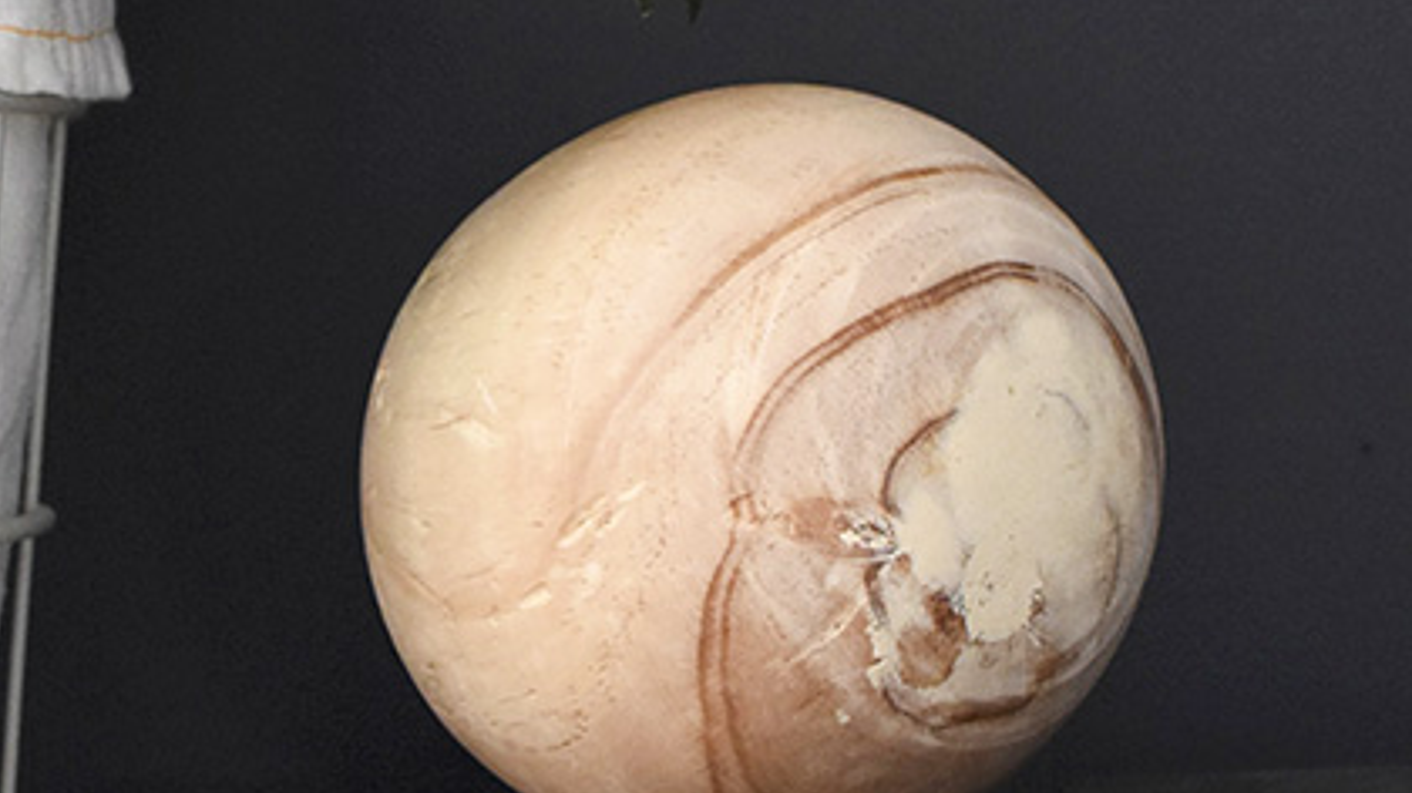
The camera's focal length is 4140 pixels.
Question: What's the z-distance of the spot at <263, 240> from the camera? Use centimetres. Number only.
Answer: 71.4

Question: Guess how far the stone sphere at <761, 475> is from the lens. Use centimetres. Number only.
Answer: 53.5

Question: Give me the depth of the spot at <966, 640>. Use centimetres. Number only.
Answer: 54.1

